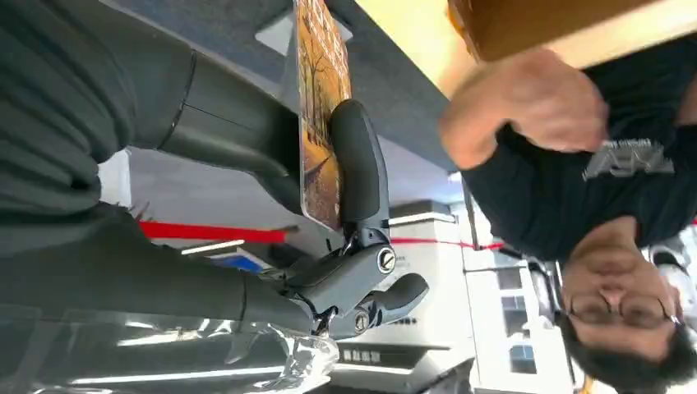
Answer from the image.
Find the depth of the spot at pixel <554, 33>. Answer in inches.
9.1 inches.
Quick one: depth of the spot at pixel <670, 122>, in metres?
0.769 metres.
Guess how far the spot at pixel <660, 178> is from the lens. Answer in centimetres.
75.8 centimetres.
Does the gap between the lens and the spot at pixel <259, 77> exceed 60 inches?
Yes.
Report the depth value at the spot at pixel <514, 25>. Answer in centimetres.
24.7 centimetres.
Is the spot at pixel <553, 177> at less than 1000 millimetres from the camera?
Yes.
